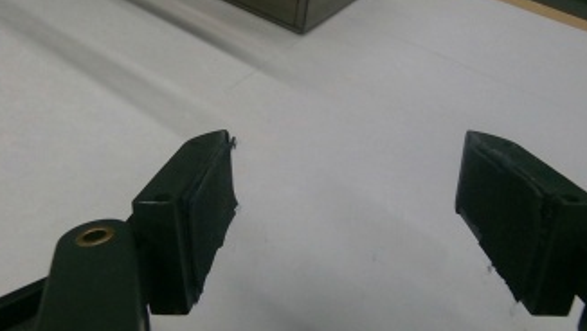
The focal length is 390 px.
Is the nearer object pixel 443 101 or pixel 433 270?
pixel 433 270

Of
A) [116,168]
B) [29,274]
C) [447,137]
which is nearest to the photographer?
[29,274]

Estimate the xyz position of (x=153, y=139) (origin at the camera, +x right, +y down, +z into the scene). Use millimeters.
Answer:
(-65, -12, 186)

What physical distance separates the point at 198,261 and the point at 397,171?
5.27 inches

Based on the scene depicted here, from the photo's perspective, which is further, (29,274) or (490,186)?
(29,274)

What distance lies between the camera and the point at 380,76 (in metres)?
0.24

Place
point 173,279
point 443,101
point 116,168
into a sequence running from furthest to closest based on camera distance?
point 443,101, point 116,168, point 173,279

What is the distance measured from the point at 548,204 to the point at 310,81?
17.5 centimetres

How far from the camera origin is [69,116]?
189 millimetres

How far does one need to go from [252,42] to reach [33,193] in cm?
15.1

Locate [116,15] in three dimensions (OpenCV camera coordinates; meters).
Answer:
(-0.114, -0.097, 0.254)

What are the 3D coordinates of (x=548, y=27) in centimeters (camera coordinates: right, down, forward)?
(22.4, -12.1, 32.5)

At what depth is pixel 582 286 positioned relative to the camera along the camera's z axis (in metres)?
0.07

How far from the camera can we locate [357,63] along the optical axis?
0.25 metres

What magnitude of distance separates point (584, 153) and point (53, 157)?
0.912ft

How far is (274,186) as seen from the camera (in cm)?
17.6

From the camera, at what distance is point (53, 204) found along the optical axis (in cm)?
15.7

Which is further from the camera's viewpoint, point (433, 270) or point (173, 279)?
point (433, 270)

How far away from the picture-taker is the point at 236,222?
0.16 m

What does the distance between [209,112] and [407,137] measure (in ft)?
0.35

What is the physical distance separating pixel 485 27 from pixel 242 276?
11.35 inches

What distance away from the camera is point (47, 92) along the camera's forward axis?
0.20 m

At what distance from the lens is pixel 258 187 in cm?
17.5
